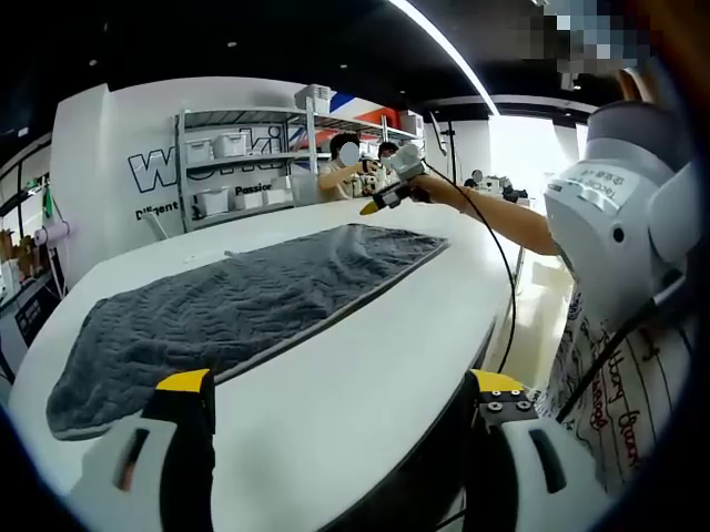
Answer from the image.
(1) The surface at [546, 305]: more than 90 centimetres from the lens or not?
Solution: Yes
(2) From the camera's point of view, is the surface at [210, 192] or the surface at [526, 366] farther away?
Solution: The surface at [210, 192]
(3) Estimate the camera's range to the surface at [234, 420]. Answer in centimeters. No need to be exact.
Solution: Approximately 12 centimetres
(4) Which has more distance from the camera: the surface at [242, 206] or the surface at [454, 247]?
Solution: The surface at [242, 206]
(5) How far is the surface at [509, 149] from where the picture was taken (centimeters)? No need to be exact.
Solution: Approximately 413 centimetres
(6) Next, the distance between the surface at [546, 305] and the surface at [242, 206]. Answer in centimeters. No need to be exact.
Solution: Approximately 329 centimetres
